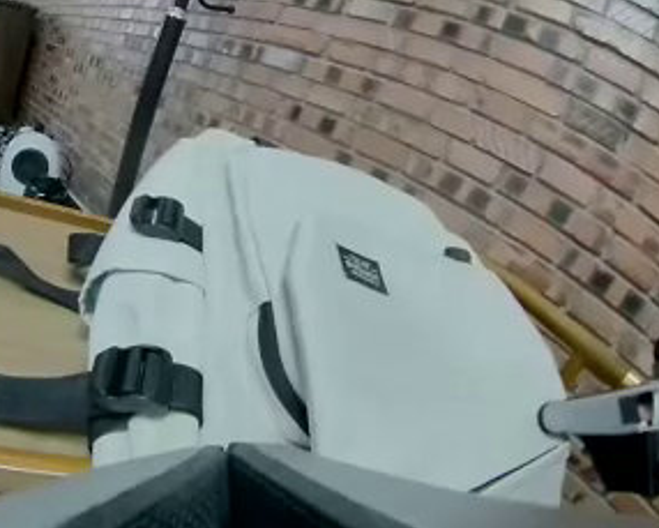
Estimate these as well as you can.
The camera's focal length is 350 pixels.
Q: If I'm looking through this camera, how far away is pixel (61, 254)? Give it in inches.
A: 9.6 in
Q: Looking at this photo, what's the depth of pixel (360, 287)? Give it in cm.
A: 22.4 cm
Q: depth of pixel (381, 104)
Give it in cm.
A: 78.8 cm
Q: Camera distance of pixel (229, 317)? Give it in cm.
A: 19.1 cm
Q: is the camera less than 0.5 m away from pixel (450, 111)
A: nope
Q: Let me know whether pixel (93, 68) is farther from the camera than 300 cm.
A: nope
